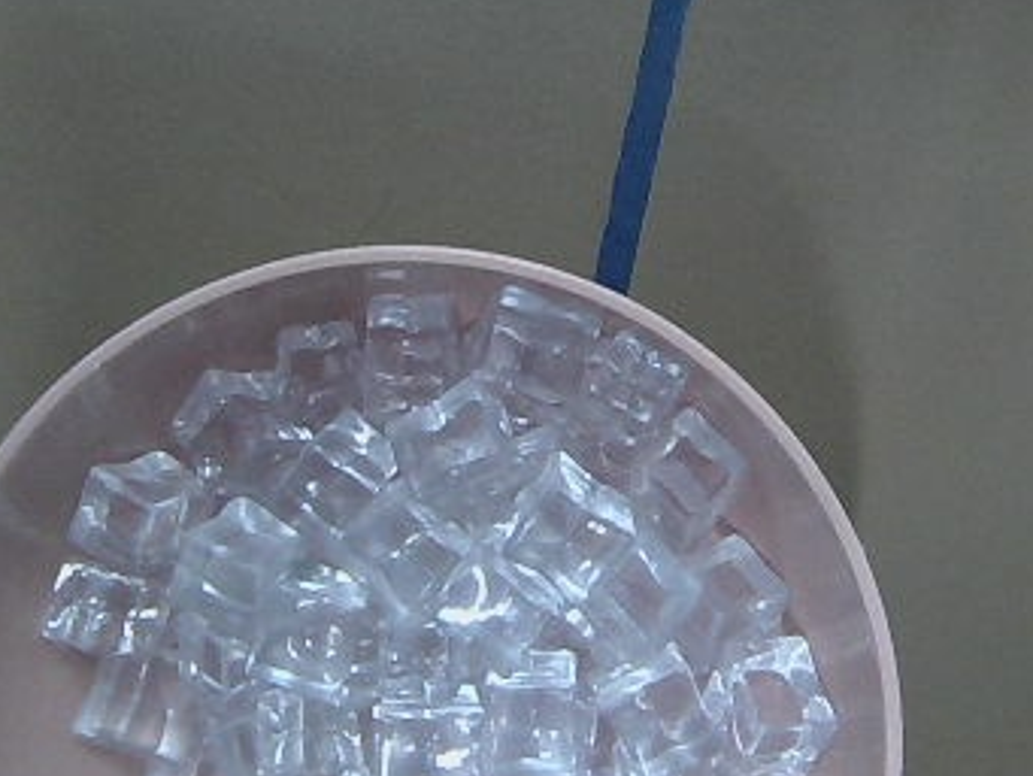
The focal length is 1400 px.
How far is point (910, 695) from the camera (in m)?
0.378
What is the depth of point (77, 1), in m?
0.377
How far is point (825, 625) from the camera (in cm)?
31.2
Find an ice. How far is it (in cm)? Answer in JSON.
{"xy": [770, 707], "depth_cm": 32.2}
